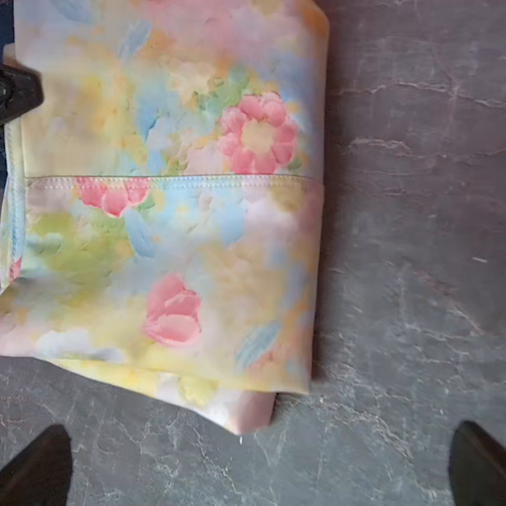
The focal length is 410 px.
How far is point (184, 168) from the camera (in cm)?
25.1
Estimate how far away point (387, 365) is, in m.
0.211
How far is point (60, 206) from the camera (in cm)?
26.4
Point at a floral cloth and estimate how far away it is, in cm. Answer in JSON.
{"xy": [162, 215], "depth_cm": 25.0}
